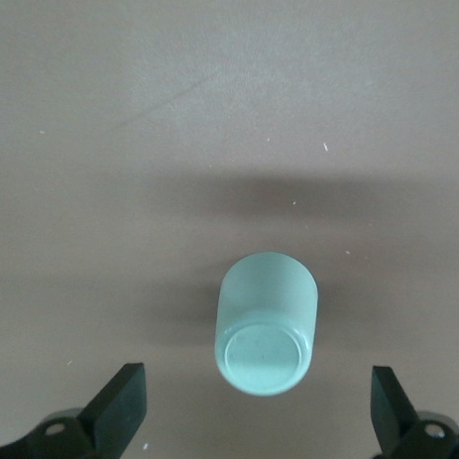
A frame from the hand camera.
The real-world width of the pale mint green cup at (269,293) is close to 6.1 centimetres.
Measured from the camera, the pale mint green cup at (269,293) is 23.8 centimetres away.
